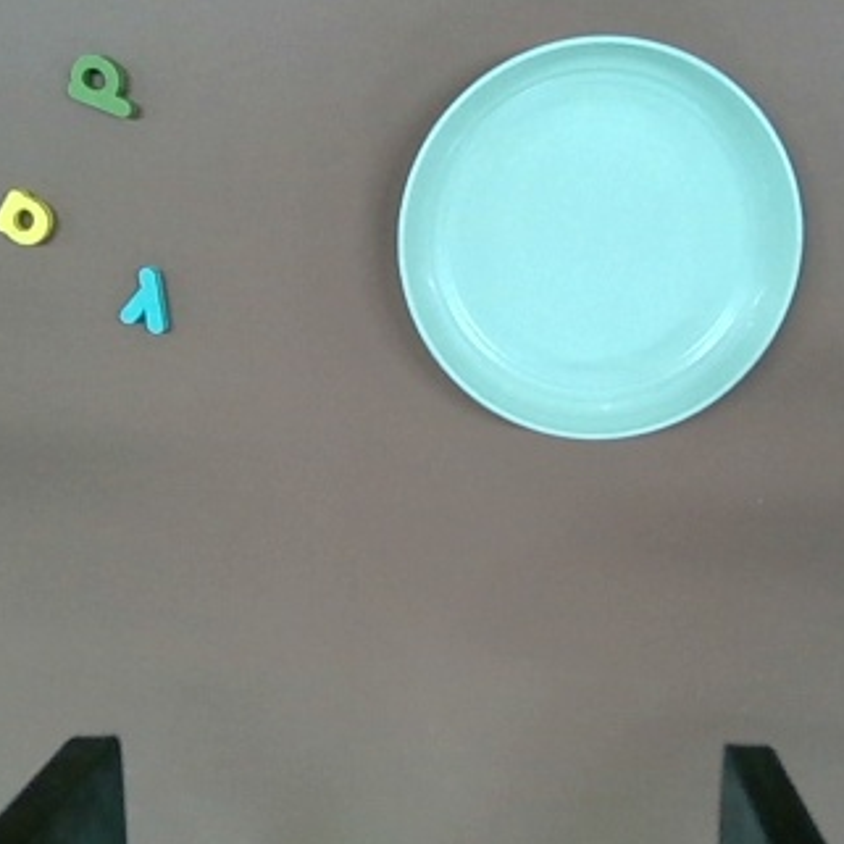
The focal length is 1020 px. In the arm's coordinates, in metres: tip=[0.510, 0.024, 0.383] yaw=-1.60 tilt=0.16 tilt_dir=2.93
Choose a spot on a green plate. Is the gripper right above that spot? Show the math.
Green plate: pixel (600, 237)
Where the gripper would land: (489, 313)
Gap right in the picture: about 0.058 m
Gap up in the picture: about 0.039 m
Picture right, in the arm's axes = (cos(yaw), sin(yaw)) = (cos(-1.60), sin(-1.60)) = (-0.029, -1.000)
Picture up, in the arm's axes = (-sin(yaw), cos(yaw)) = (1.000, -0.029)
Move = gap right * picture right + gap up * picture up = 0.058 * (-0.029, -1.000) + 0.039 * (1.000, -0.029) = (0.037, -0.059) m
Goal = tip + move = (0.510, 0.024) + (0.037, -0.059) = (0.547, -0.035) m
Distance to move = sqrt(0.037^2 + (-0.059)^2) = 0.070 m
Lined up (within 0.02 m)? 0.070 >= 0.02, so no
